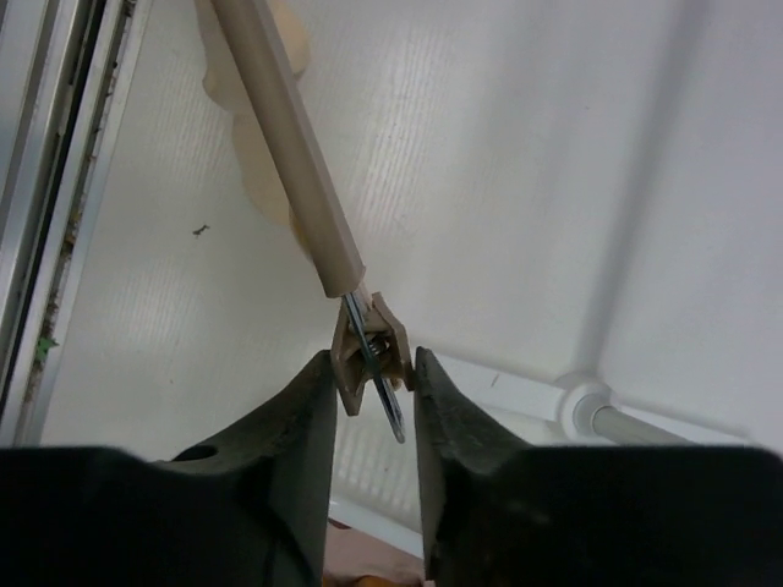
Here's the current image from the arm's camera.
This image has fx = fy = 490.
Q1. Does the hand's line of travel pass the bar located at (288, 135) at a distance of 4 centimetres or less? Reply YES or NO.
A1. NO

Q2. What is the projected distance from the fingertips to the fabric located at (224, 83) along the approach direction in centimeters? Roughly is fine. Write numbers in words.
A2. Twenty-six centimetres

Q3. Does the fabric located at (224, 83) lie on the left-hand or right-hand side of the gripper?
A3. Left

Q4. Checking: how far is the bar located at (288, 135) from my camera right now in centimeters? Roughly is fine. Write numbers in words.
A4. Twelve centimetres

